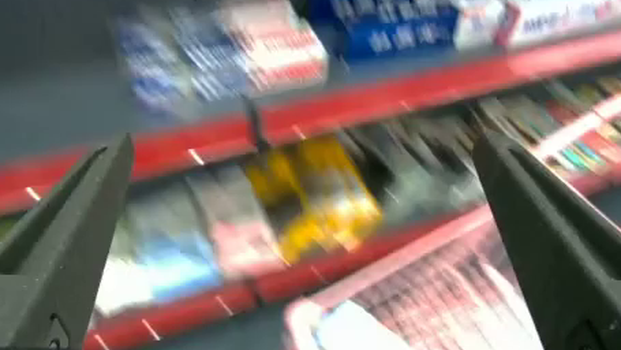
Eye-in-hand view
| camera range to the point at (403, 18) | 55 cm. |
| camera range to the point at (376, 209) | 86 cm. |
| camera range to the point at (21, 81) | 51 cm. |
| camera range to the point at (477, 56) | 60 cm. |
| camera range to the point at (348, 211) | 85 cm. |
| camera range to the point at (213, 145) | 49 cm. |
